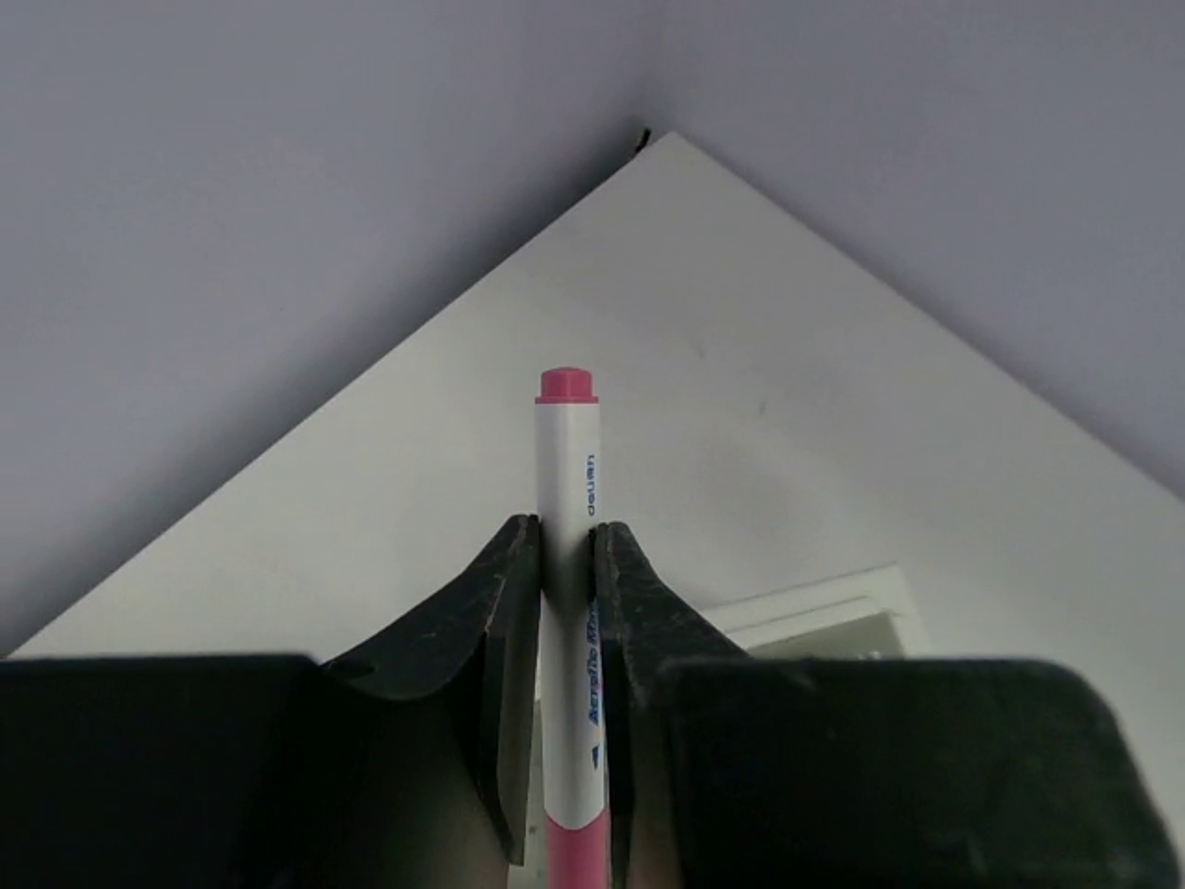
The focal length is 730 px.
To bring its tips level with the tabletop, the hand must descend 0.231 m.
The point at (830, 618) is 0.128 m above the tabletop.
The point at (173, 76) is 0.187 m above the tabletop.
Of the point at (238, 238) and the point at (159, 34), the point at (159, 34) is higher.
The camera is 0.373 m above the tabletop.
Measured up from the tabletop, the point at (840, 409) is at 0.000 m.
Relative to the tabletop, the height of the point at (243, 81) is 0.174 m.
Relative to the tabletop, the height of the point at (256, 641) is 0.000 m.
